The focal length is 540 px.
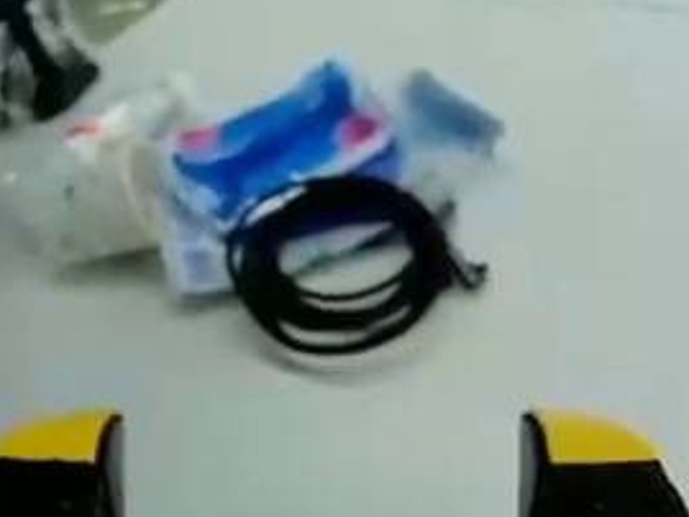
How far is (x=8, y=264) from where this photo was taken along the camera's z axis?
35.6cm

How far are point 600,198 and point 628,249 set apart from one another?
4.0cm

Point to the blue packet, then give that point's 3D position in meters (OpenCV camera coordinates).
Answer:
[285, 149], at (-0.036, -0.068, 0.333)

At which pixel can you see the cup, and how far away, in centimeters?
(75, 190), 29.7 centimeters

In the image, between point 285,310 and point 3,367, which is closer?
point 285,310

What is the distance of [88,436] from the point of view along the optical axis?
0.09 meters

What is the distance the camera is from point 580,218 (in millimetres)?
274

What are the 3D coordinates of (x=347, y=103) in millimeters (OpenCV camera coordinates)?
(2, -100, 342)

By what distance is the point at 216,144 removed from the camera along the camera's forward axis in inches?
12.85

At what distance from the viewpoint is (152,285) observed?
311 mm

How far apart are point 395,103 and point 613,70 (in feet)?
0.56

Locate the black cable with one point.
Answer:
(344, 259)

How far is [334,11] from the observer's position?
1.730ft

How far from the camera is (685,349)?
0.21 m

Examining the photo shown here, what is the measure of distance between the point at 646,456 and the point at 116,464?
9.9 cm

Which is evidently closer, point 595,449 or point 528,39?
point 595,449

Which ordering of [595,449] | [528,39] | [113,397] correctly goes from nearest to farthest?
[595,449]
[113,397]
[528,39]

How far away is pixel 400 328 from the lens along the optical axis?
242 mm

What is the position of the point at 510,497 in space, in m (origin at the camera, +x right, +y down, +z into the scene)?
(0.065, 0.095, 0.191)

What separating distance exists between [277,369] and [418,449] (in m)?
0.08
